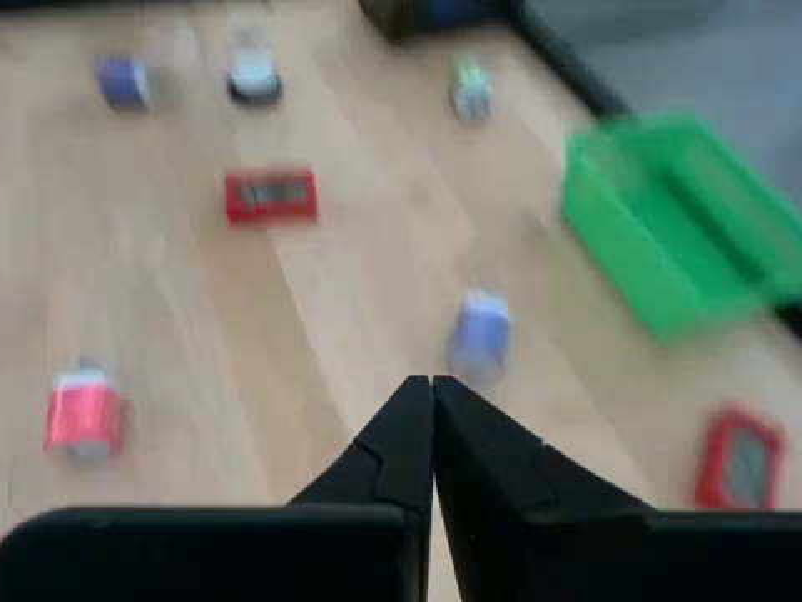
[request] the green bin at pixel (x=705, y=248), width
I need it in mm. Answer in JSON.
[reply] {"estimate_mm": 118}
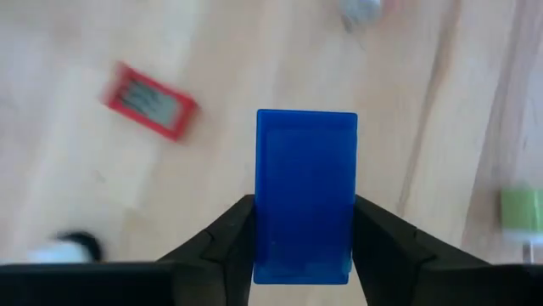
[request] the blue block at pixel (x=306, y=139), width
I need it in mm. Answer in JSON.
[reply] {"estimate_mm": 33}
